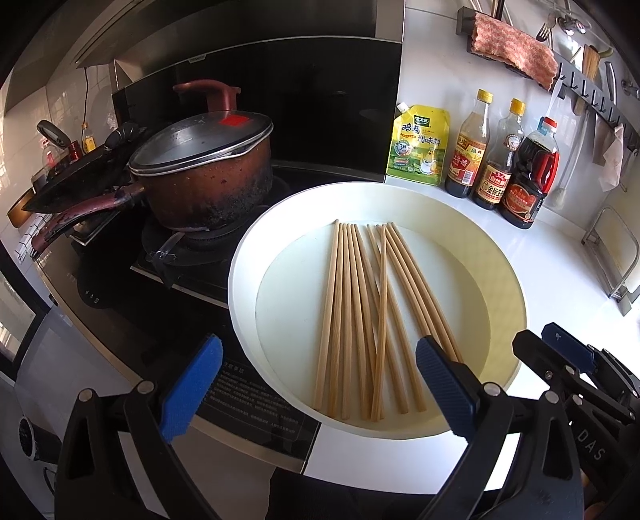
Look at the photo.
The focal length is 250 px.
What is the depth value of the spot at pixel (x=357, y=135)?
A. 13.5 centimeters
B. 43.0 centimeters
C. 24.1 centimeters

B. 43.0 centimeters

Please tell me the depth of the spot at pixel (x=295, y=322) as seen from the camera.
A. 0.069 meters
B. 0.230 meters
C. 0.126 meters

B. 0.230 meters

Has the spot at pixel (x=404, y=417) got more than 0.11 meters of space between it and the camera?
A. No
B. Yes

B. Yes

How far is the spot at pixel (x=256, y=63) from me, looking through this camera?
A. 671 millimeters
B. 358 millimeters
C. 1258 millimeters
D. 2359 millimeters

B. 358 millimeters

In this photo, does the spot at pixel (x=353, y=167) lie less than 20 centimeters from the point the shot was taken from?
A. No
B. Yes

A. No

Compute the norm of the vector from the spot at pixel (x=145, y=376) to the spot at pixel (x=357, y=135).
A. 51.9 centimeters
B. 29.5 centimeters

A. 51.9 centimeters

